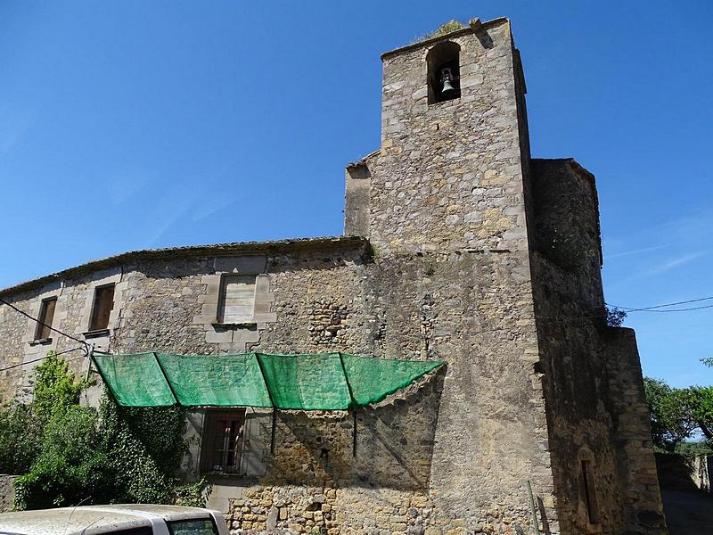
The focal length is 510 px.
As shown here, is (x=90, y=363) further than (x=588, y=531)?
Yes

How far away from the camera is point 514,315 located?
9.02m

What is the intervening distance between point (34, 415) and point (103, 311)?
2.80 meters

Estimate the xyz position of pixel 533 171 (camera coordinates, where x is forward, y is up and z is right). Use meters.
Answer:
(11.73, 2.22, 4.11)

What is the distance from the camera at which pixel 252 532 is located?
30.2 ft

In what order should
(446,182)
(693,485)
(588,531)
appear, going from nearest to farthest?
1. (588,531)
2. (446,182)
3. (693,485)

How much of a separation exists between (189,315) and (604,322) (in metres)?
9.09

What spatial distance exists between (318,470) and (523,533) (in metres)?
3.61

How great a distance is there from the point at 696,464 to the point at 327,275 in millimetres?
19339

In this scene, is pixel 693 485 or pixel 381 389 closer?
pixel 381 389

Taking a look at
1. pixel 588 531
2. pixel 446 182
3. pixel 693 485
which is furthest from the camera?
pixel 693 485

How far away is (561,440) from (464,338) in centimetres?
230

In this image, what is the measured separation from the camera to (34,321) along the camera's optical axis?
45.3 ft

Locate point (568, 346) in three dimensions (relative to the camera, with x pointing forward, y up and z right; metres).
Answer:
(9.66, -1.51, 4.04)

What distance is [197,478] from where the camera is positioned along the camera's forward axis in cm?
974

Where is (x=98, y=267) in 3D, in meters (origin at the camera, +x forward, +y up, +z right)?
(12.59, 0.01, -6.43)

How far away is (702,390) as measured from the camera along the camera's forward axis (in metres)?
28.4

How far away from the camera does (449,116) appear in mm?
11117

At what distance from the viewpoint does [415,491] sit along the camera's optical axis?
8625 millimetres

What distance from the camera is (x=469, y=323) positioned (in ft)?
30.4

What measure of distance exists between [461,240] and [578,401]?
3.73 metres

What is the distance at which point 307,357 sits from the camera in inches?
350
